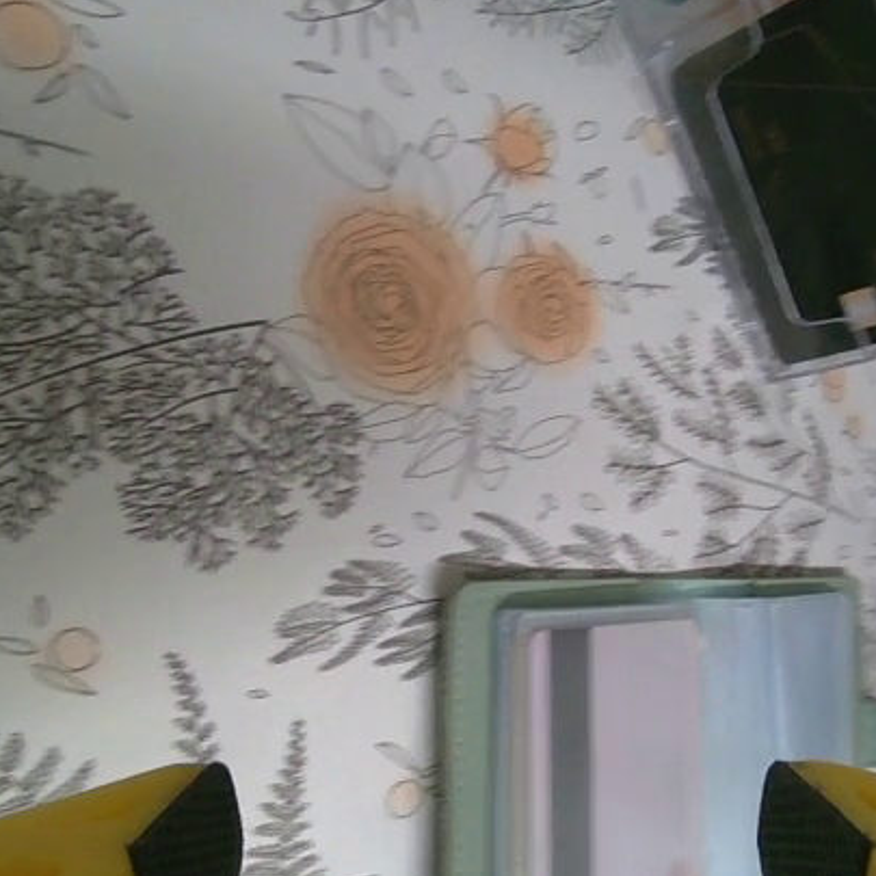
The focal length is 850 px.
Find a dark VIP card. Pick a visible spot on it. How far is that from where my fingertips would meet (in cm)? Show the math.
Where the fingertips would meet: pixel (503, 800), depth: about 9.4 cm
Dark VIP card: pixel (805, 124), depth: about 21.2 cm
Ahead = object depth - fingertip depth = 21.2 - 9.4 = 11.8 cm
Right of the fingertips: about 7.9 cm
Down from the fingertips: about -12.8 cm
Total distance = sqrt(ahead^2 + right^2 + down^2) = sqrt(11.8^2 + 7.9^2 + (-12.8)^2) = 19.1 cm
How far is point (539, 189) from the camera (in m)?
0.20
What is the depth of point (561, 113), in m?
0.21
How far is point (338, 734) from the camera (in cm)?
16.8
